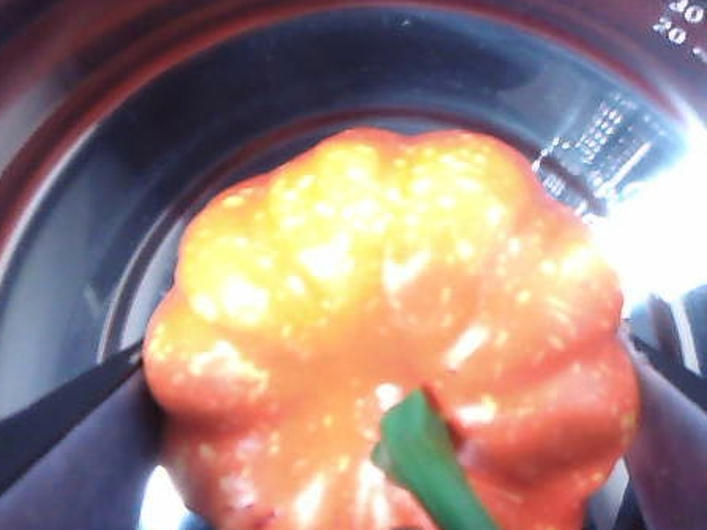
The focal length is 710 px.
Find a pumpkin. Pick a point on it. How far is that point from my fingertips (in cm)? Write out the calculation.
Where the fingertips would meet: pixel (392, 347), depth ≈ 13.4 cm
Pumpkin: pixel (389, 346), depth ≈ 10.7 cm
Forward = object depth - fingertip depth = 10.7 - 13.4 = -2.7 cm
Right of the fingertips ≈ 0.0 cm
Down from the fingertips ≈ -0.5 cm
Distance = √(forward² + right² + down²) = √((-2.7)² + 0.0² + (-0.5)²) = 2.7 cm
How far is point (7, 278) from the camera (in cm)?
15.6
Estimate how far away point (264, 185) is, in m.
0.120
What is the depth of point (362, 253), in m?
0.106
